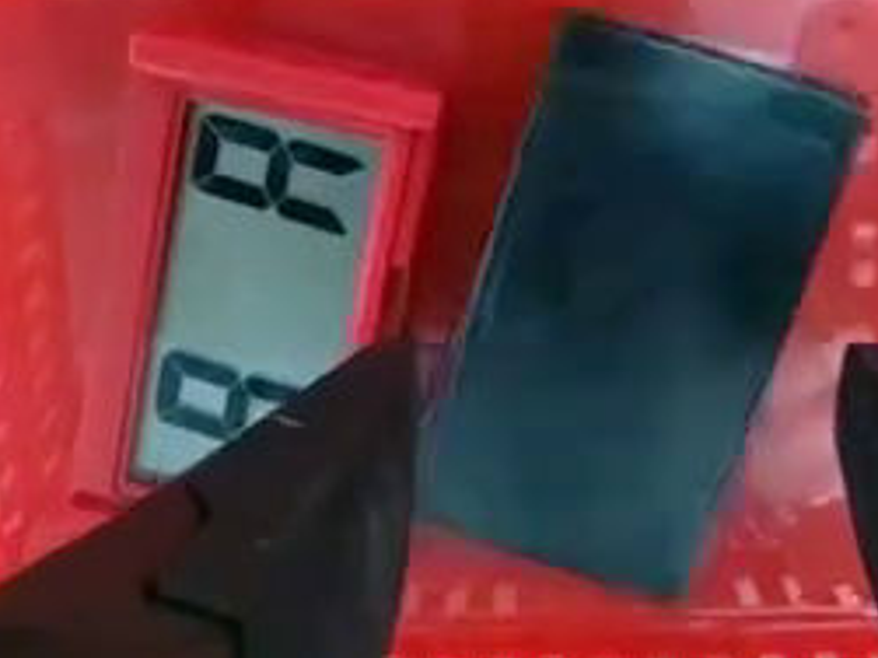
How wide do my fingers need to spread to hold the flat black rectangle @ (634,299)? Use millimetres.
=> 34 mm
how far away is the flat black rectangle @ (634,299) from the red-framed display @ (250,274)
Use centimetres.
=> 4.4 cm
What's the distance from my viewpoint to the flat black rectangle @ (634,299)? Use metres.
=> 0.125 m
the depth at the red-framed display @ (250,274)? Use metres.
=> 0.130 m
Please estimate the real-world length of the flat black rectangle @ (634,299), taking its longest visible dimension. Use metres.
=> 0.062 m
